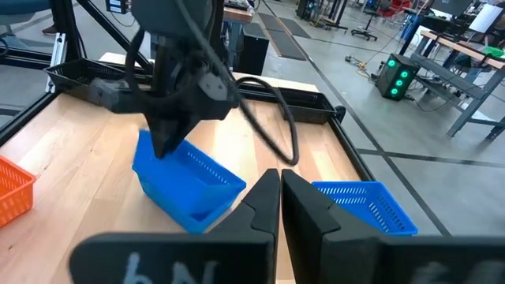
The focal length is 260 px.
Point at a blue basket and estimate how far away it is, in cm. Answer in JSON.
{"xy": [188, 184], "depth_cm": 34.6}
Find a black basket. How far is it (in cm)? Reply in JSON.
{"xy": [71, 71], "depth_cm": 63.7}
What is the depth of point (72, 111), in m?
0.562
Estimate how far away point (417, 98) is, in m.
3.671
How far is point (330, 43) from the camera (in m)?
5.186
